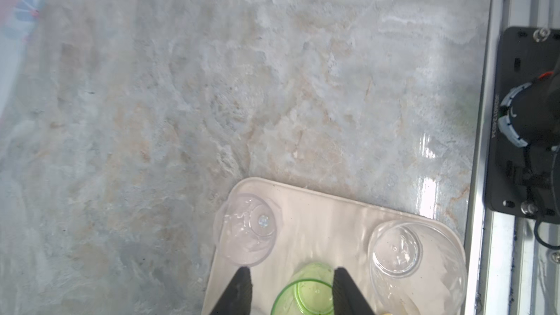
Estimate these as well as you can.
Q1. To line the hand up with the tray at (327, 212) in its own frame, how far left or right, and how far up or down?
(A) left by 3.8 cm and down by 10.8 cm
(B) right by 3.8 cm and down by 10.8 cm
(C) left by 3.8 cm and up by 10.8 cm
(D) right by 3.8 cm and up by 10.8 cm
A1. (B) right by 3.8 cm and down by 10.8 cm

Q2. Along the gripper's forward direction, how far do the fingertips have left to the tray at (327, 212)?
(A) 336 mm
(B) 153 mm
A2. (B) 153 mm

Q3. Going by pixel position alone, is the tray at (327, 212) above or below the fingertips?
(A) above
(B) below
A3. (A) above

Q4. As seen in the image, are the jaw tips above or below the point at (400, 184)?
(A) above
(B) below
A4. (B) below

